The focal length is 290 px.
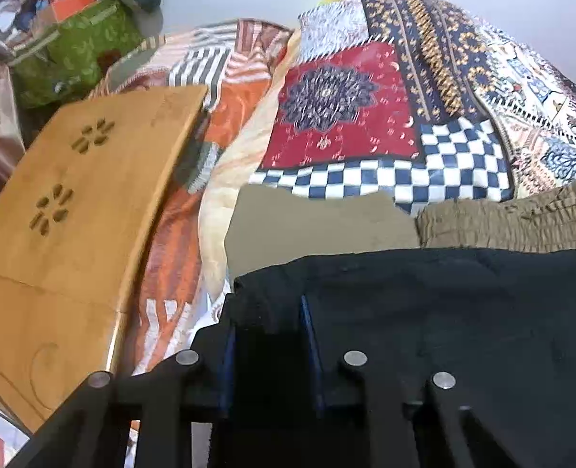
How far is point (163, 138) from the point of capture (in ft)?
1.10

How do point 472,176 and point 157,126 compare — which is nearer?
point 472,176

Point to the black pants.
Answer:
(462, 312)

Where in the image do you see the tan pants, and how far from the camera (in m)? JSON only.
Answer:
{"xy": [509, 221], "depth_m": 0.176}

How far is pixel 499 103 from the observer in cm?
26.2

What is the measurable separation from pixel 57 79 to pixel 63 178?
0.88m

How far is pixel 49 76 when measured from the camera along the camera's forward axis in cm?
71.5

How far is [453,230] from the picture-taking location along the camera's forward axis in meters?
0.18

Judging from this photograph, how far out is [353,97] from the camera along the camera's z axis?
0.28 metres

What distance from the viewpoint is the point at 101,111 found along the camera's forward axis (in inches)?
14.98

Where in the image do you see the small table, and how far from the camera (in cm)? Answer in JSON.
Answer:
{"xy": [70, 227], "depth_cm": 26.8}

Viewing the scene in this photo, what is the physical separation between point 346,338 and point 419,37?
393mm

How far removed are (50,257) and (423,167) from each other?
389 millimetres

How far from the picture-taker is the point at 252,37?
0.53m

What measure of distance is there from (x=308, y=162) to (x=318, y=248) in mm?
130

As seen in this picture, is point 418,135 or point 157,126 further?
point 157,126

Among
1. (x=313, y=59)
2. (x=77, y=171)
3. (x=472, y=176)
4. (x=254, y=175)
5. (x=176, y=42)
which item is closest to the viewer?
(x=472, y=176)

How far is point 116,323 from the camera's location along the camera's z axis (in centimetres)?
22.0

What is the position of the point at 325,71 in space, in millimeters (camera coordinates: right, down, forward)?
(47, -197, 317)

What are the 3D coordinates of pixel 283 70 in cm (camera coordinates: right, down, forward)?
(-0.4, -26.2, 41.9)
